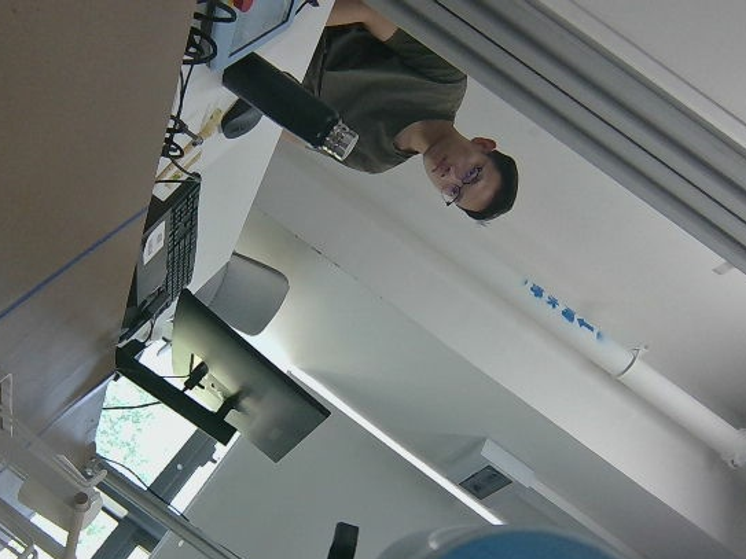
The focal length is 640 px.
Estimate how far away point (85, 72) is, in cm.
49.9
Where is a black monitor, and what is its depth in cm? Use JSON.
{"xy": [275, 412], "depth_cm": 116.0}
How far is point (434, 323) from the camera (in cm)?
245.4
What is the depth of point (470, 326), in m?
2.499
